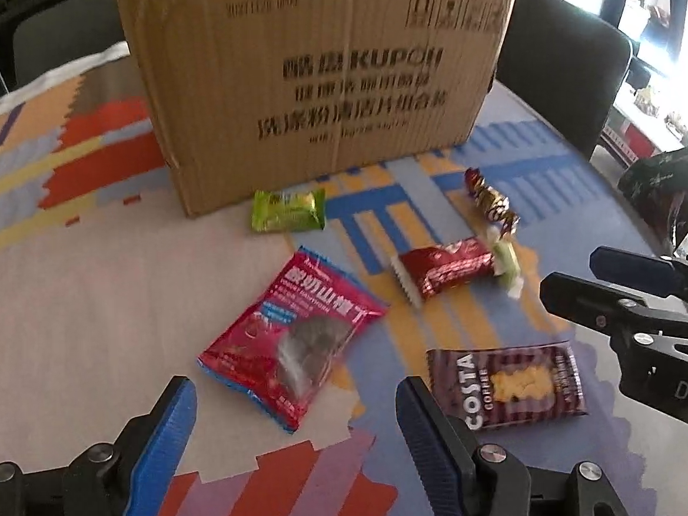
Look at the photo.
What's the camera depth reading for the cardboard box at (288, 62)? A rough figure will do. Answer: about 15cm
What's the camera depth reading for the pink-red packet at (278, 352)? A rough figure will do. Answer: about 16cm
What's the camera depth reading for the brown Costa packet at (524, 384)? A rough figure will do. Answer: about 15cm
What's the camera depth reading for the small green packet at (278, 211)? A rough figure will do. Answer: about 21cm
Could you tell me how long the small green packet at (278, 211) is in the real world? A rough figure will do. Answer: about 4cm
